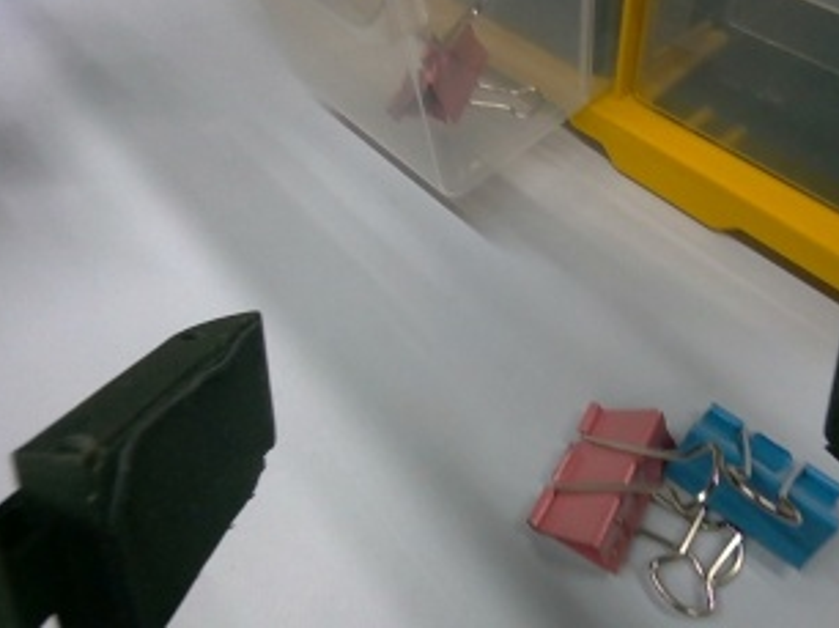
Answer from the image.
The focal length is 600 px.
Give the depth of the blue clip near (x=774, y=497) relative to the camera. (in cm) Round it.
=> Estimated at 15 centimeters.
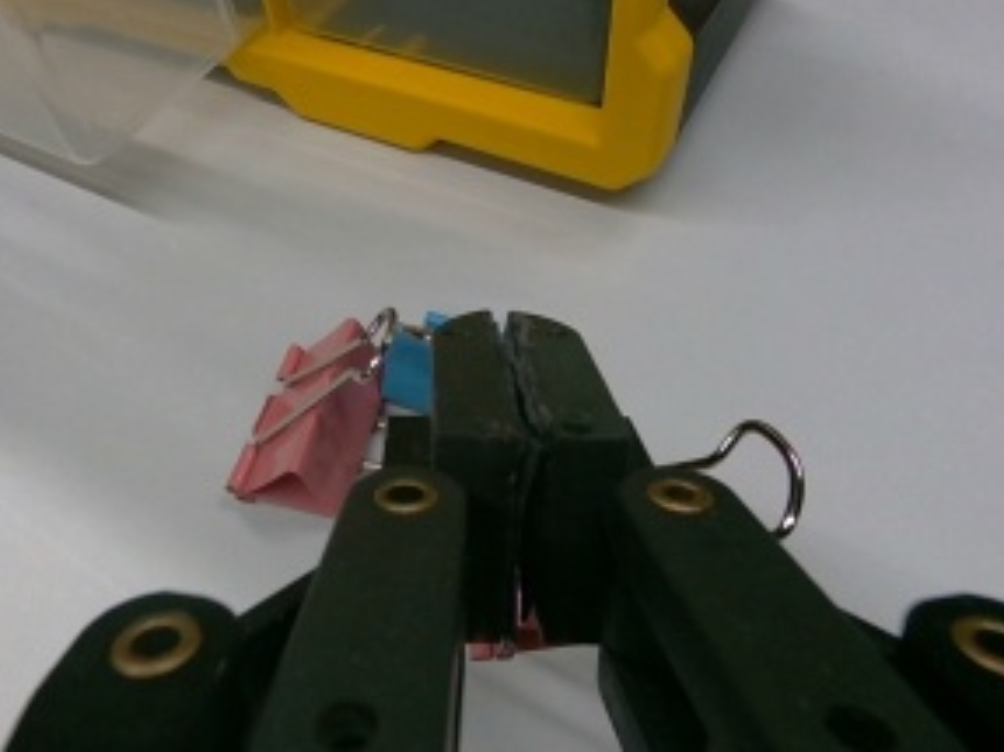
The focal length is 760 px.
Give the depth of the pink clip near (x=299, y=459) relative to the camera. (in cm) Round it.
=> Estimated at 16 centimeters.
